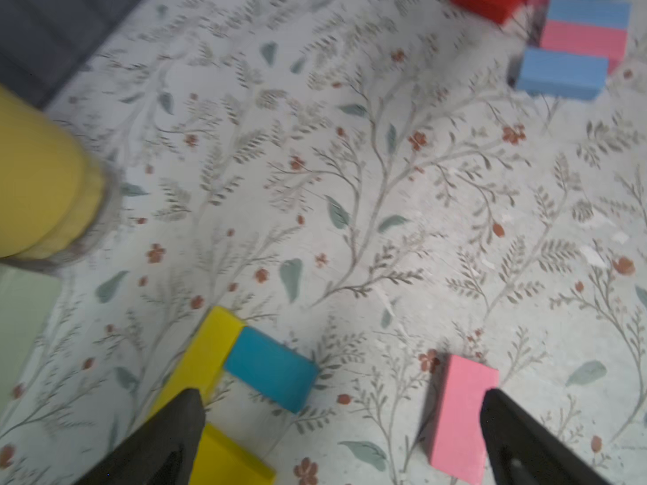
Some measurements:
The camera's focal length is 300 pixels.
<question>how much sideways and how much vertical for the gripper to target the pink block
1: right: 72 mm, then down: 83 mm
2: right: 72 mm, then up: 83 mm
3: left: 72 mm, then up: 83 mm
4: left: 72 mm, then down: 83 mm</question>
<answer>1</answer>
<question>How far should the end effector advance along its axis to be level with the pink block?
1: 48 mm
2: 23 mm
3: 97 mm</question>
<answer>1</answer>
